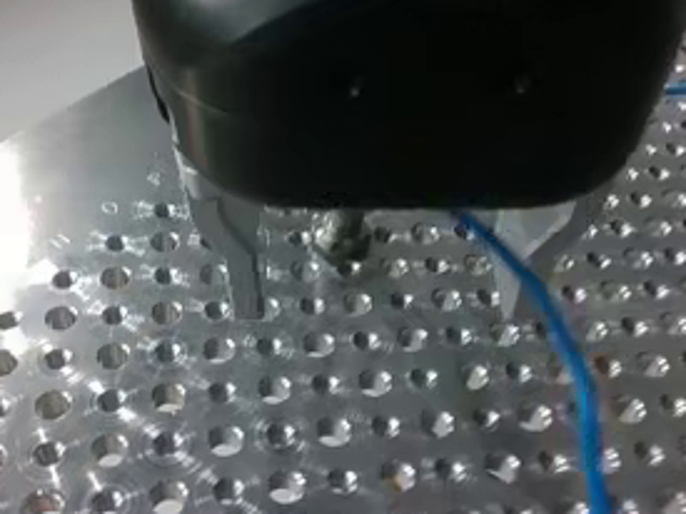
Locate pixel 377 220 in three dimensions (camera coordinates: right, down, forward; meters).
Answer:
(0.012, -0.012, 0.255)

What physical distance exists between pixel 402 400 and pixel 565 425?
45 mm

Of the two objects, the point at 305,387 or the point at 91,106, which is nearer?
the point at 305,387

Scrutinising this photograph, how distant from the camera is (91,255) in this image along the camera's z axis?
230 mm

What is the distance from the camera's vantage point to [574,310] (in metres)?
0.24

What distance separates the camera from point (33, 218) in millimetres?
237

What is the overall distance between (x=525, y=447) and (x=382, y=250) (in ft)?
0.25

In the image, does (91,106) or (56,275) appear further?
(91,106)

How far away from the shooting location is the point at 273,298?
8.97 inches

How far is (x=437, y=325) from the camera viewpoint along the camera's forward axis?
22.9cm

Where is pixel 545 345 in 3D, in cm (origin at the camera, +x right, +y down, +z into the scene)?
(6.1, 2.7, 22.9)

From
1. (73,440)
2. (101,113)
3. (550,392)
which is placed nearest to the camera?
(73,440)

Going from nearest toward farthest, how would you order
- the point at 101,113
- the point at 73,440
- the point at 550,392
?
the point at 73,440
the point at 550,392
the point at 101,113

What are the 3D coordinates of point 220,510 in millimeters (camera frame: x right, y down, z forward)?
(-30, 61, 182)

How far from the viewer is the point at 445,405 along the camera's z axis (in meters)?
0.21

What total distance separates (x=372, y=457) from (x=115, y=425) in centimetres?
6.7

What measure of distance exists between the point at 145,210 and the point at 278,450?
0.312ft

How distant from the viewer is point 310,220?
0.825 feet

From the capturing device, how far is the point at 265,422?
199mm

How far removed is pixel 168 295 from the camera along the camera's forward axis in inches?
8.79

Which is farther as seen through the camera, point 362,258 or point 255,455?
point 362,258

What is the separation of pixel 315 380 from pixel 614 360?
91mm

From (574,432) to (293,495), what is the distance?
80 mm
